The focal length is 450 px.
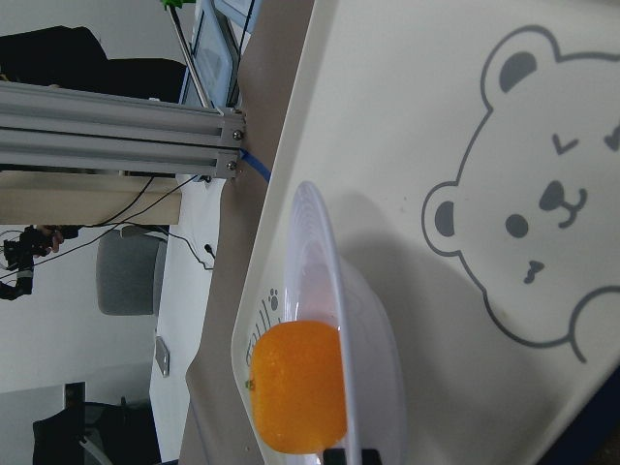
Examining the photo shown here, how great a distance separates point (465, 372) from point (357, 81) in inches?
7.11

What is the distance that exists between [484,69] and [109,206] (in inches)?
39.58

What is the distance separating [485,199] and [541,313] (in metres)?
0.053

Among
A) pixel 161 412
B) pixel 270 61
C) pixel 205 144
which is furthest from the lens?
pixel 161 412

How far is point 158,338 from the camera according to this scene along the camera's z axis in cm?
137.4

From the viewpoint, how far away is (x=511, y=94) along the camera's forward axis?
18.4 cm

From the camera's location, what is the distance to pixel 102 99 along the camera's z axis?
0.379 m

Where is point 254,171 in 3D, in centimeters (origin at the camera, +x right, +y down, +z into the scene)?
(-5.4, -5.7, 42.9)

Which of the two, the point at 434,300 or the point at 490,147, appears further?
the point at 434,300

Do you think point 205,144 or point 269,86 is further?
point 205,144

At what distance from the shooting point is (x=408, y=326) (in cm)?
24.0

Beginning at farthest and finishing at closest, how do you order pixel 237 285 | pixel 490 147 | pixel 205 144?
pixel 237 285 → pixel 205 144 → pixel 490 147

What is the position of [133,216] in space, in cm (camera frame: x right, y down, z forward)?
(-43.4, -3.5, 109.5)

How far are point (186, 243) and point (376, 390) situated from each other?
38.88 inches

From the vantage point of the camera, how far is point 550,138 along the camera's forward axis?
0.170m

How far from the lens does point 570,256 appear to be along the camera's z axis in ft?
0.536

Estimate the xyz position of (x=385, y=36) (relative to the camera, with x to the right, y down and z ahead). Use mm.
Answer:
(43, -112, 257)

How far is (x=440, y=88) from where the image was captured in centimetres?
21.9

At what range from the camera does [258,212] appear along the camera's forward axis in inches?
16.65

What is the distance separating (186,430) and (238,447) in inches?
9.60

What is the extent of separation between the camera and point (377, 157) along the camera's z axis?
263 millimetres

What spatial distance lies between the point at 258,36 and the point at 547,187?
1.084 ft

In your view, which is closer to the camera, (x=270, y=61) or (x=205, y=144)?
(x=270, y=61)
